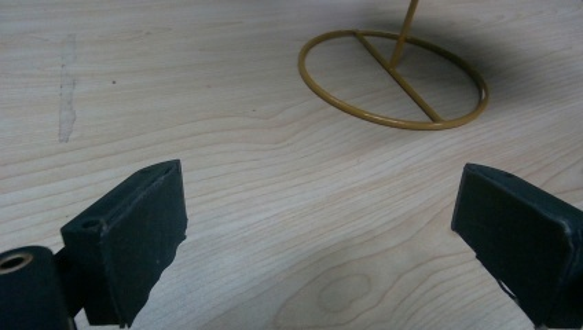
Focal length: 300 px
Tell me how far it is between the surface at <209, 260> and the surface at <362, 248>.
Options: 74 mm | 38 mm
74 mm
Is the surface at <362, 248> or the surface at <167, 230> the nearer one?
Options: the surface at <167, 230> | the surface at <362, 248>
the surface at <167, 230>
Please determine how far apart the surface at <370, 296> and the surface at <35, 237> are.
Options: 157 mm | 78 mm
157 mm
